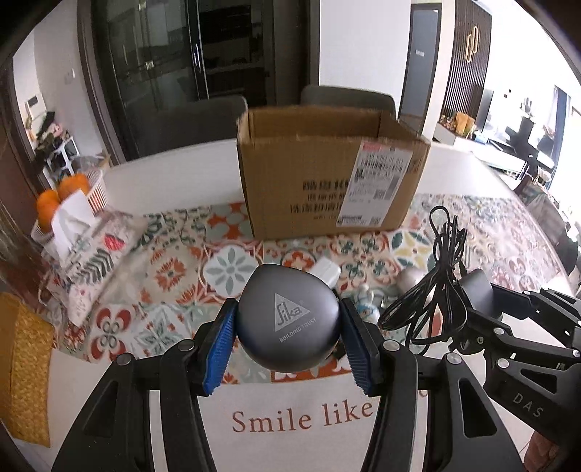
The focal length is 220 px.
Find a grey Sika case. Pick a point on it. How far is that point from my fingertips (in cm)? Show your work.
Where the fingertips would meet: at (287, 305), depth ≈ 13.1 cm
Grey Sika case: at (288, 319), depth ≈ 9.9 cm
Forward = object depth − fingertip depth = 9.9 − 13.1 = -3.2 cm
Right of the fingertips ≈ 0.1 cm
Down from the fingertips ≈ -0.1 cm
Distance = √(forward² + right² + down²) = √((-3.2)² + 0.1² + (-0.1)²) = 3.2 cm
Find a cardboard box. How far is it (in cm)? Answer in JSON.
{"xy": [326, 181], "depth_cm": 24.4}
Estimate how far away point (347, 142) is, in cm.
20.8
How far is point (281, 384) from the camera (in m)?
0.20
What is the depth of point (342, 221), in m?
0.30
